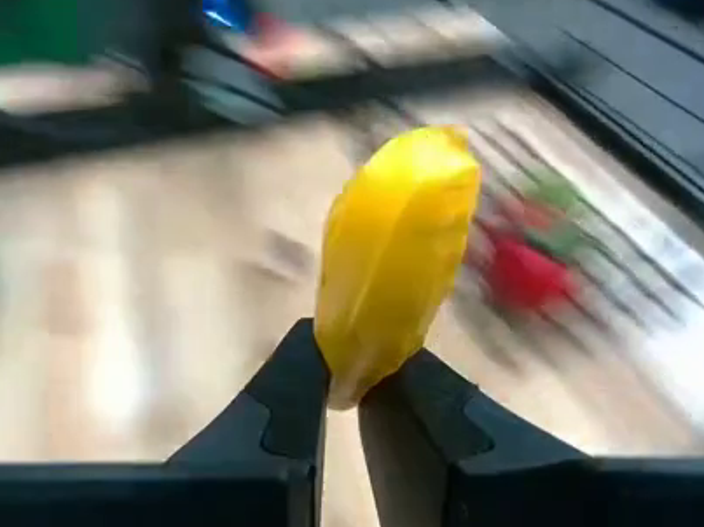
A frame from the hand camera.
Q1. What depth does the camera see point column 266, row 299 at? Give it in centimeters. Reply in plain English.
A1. Measured from the camera, point column 266, row 299 is 38.0 cm away.

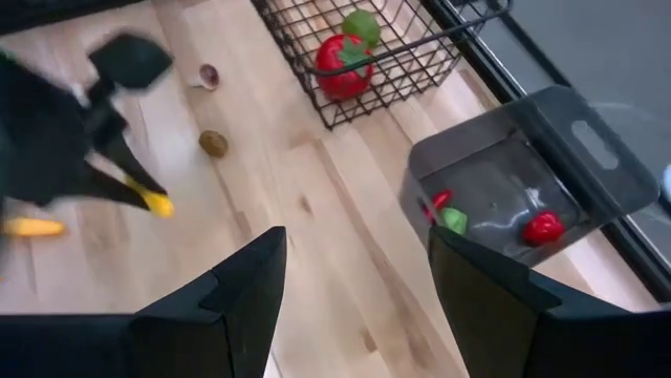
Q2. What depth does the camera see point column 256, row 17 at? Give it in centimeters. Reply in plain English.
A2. Measured from the camera, point column 256, row 17 is 46.5 cm away.

